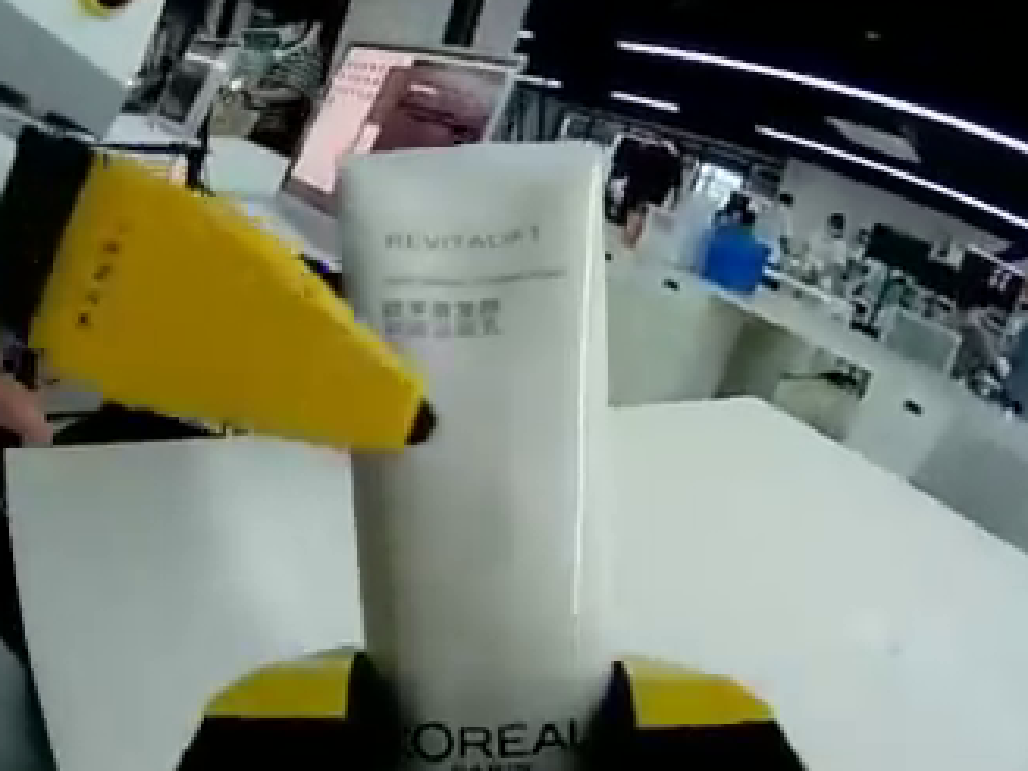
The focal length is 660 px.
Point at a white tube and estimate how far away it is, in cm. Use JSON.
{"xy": [474, 246], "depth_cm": 10.2}
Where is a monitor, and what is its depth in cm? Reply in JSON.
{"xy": [390, 98], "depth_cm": 68.2}
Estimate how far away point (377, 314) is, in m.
0.102
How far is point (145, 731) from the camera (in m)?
0.253
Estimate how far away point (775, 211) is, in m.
5.185
